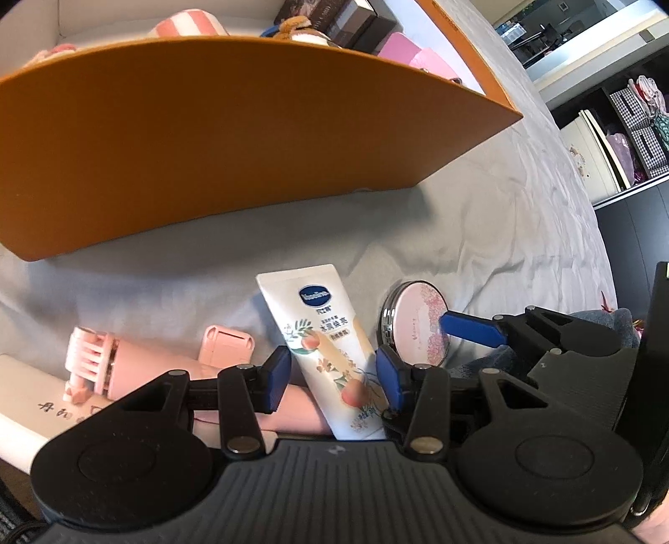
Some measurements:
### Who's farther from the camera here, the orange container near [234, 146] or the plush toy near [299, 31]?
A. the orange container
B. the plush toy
B

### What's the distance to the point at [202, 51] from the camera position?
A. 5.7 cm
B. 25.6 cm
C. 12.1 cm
A

